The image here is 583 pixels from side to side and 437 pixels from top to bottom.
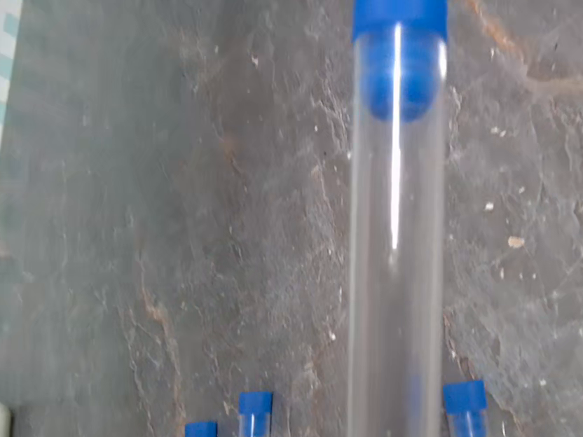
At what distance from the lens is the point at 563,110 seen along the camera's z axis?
175mm

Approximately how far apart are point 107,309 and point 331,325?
0.208 meters

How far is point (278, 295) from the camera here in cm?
25.6

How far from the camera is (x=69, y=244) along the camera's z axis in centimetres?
43.8

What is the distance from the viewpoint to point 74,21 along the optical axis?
0.560 metres

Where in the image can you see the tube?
(392, 293)

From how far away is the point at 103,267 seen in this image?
0.391 meters

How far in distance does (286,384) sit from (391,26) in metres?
0.196

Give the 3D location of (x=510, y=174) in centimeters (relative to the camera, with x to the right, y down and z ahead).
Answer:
(9.1, -1.8, 18.3)

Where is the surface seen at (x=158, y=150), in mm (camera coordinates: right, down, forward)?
(-93, -45, 378)

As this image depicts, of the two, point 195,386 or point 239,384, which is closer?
point 239,384

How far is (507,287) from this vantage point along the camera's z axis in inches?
6.75

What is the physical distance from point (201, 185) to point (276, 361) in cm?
13.3

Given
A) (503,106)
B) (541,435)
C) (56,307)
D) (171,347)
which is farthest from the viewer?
(56,307)

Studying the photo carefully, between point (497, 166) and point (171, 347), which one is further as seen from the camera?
point (171, 347)

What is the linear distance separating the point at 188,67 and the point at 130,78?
82 millimetres

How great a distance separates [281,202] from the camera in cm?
27.4

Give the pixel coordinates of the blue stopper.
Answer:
(401, 3)

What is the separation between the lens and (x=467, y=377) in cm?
17.3
